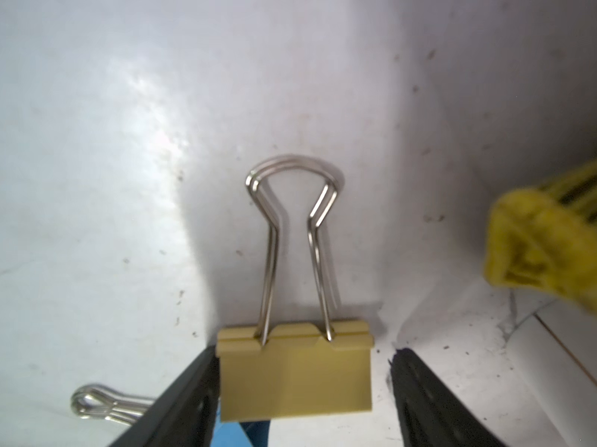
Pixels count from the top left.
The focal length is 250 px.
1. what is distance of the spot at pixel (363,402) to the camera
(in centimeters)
8.9 centimeters.
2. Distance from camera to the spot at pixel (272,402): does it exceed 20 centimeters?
No.
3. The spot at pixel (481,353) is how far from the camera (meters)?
0.107 meters from the camera.
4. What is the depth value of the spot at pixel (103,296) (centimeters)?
Somewhere near 7.9 centimeters.
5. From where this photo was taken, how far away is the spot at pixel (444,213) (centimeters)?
That's 6.5 centimeters.
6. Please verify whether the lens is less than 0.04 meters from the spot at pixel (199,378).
No.
